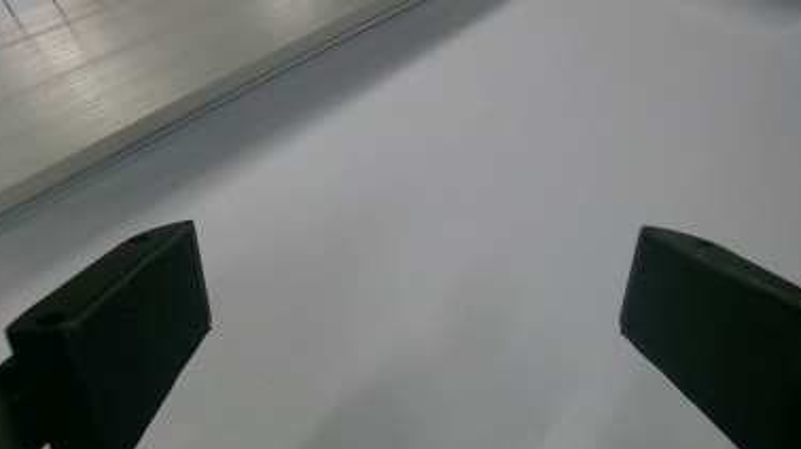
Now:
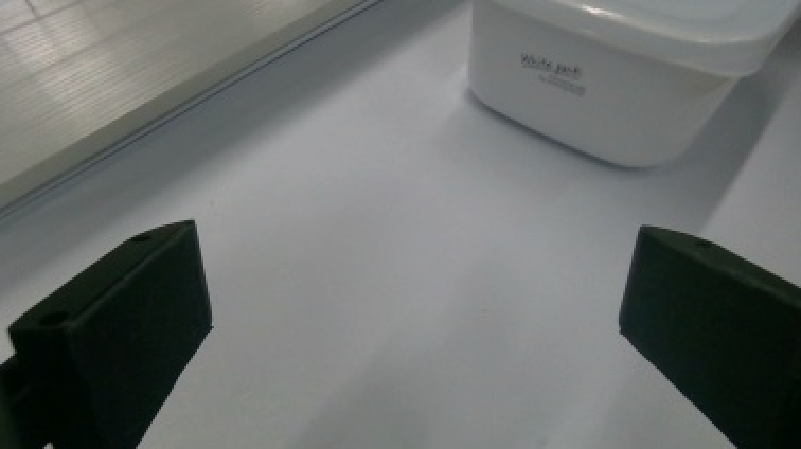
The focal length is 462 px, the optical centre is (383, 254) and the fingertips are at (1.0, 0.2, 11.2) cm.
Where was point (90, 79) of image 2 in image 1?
[118, 79]
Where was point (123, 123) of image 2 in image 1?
[150, 121]
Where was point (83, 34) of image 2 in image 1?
[111, 38]
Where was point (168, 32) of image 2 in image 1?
[193, 38]
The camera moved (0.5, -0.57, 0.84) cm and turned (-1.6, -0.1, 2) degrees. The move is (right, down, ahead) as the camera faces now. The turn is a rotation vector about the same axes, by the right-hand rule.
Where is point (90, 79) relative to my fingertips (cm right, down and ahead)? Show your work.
Same point in image 1: (118, 79)
Lens distortion: small
Without the rotation = (118, 79) rotated by (1.6, 0.1, -2) degrees = (110, 74)
Shift in x = 110 − 90 = 20 px
Pixels from centre = 110 − 383 = -273 px
Depth = (focal length × move right − pixels from centre × move ahead) / shift = (462 × 0.5 − (-273) × 0.84) / 20 = (231 − (-229.32)) / 20 = 460.32 / 20 = 23.0 cm
Right of the camera ≈ -14.8 cm
Down from the camera ≈ -8.8 cm
From the fingertips = (right, down, depth) − fingertips = (-14.8, -8.8, 23.0) − (1.0, 0.2, 11.2) = (-15.8, -9.0, 11.8) cm
If I closed now, would that point be between the fingertips? no
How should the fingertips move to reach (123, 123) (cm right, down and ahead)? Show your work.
Same point in image 1: (150, 121)
Lens distortion: small
Without the rotation = (150, 121) rotated by (1.6, 0.1, -2) degrees = (144, 115)
Shift in x = 144 − 123 = 21 px
Pixels from centre = 144 − 383 = -239 px
Depth = (focal length × move right − pixels from centre × move ahead) / shift = (462 × 0.5 − (-239) × 0.84) / 21 = (231 − (-200.76)) / 21 = 431.76 / 21 = 20.6 cm
Right of the camera = (x − centre x) × depth / focal length = (123 − 383) × 20.6 / 462 = -11.6 cm
Down from the camera = (y − centre y) × depth / focal length = (123 − 254) × 20.6 / 462 = -5.8 cm
From the fingertips = (right, down, depth) − fingertips = (-11.6, -5.8, 20.6) − (1.0, 0.2, 11.2) = (-12.6, -6.0, 9.4) cm
If I closed now, would that point be between the fingertips? no
